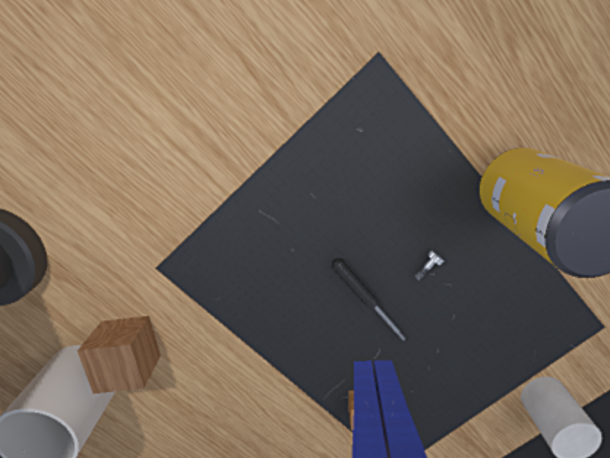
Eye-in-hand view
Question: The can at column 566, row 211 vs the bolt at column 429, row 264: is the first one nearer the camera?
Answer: Yes

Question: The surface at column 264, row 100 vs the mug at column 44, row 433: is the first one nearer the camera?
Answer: Yes

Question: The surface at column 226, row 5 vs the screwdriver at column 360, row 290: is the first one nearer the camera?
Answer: Yes

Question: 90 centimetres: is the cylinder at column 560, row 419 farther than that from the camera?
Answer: No

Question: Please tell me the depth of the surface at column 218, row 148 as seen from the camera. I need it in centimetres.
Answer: Approx. 37.2 centimetres

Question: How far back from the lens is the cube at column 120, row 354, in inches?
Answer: Approx. 15.3 inches

